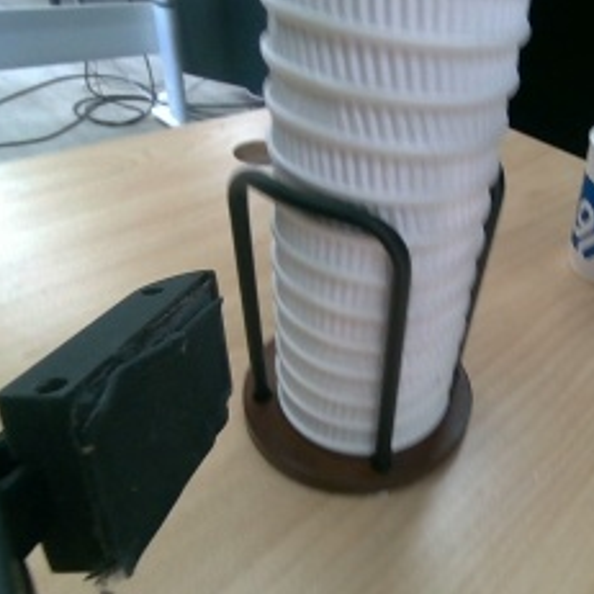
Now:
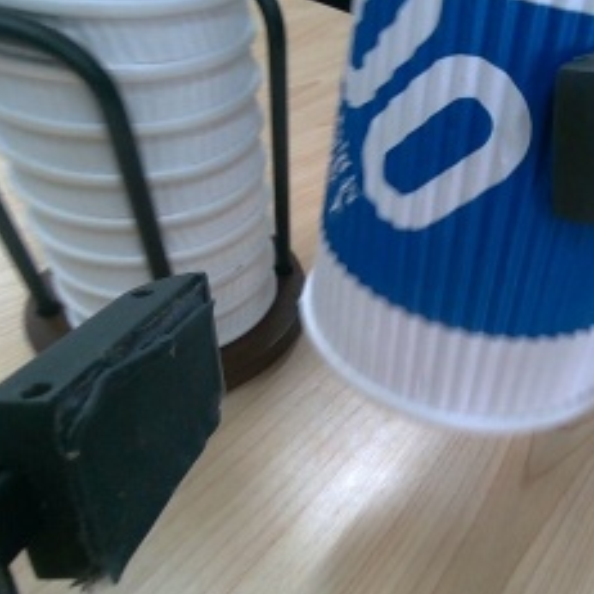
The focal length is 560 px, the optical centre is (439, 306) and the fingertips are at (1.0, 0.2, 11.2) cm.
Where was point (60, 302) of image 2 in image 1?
[272, 389]
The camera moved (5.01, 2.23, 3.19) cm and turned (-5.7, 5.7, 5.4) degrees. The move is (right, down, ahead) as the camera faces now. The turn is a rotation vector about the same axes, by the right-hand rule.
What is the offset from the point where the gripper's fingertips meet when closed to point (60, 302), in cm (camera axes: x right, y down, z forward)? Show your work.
Same point in image 1: (272, 389)
Lens distortion: small
With the camera's turn undone = (272, 389) rotated by (5.7, -5.7, -5.4) degrees = (218, 353)
Parallax in x = 218 − 60 = 158 px
Pixels from centre = 218 − 439 = -221 px
Depth = (focal length × move right − pixels from centre × move ahead) / parallax = (560 × 5.01 − (-221) × 3.19) / 158 = (2805.6 − (-704.99)) / 158 = 3510.59 / 158 = 22.2 cm
Right of the camera ≈ -15.2 cm
Down from the camera ≈ -0.2 cm
Offset = (right, down, depth) − fingertips = (-15.2, -0.2, 22.2) − (1.0, 0.2, 11.2) = (-16.2, -0.4, 11.0) cm
Between the fingers? no
